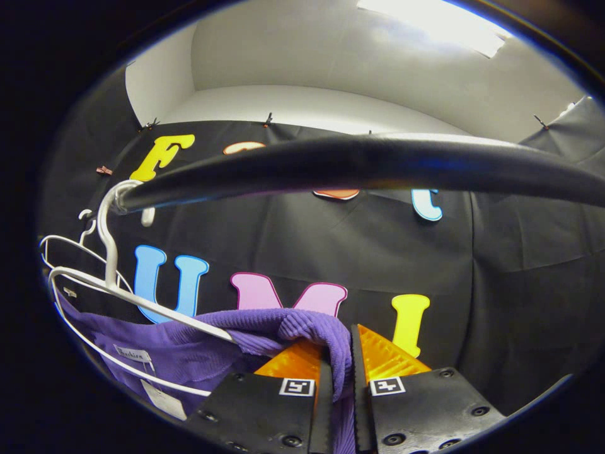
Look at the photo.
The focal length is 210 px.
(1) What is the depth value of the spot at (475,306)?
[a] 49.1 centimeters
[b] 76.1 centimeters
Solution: a
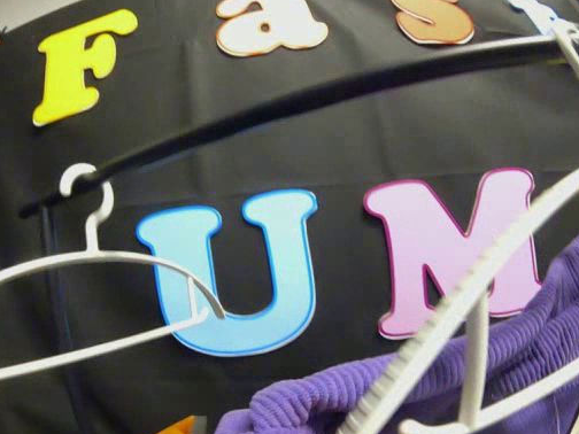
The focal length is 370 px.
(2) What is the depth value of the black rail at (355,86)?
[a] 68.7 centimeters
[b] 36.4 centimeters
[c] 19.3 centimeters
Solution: c
